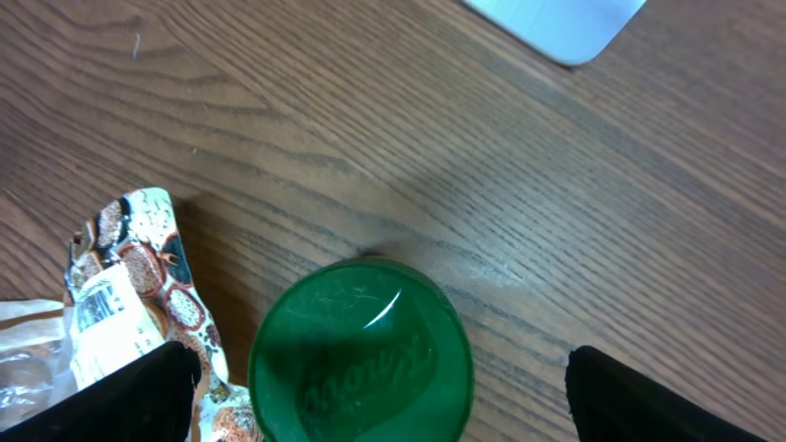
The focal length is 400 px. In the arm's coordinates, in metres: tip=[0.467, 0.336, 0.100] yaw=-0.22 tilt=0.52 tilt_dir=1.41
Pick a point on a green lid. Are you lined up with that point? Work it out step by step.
Green lid: at (361, 376)
Where the gripper would land: (391, 349)
Offset right in the image ≈ -0.009 m
Offset up in the image ≈ -0.007 m
Image right, in the arm's axes = (cos(yaw), sin(yaw)) = (cos(-0.22), sin(-0.22)) = (0.976, -0.218)
Image up, in the arm's axes = (-sin(yaw), cos(yaw)) = (0.218, 0.976)
Move = offset right * image right + offset up * image up = -0.009 * (0.976, -0.218) + (-0.007) * (0.218, 0.976) = (-0.010, -0.005) m
Goal = tip + move = (0.467, 0.336) + (-0.010, -0.005) = (0.457, 0.331) m
Length of the move = sqrt((-0.010)^2 + (-0.005)^2) = 0.011 m
Lined up (within 0.02 m)? 0.011 < 0.02, so yes
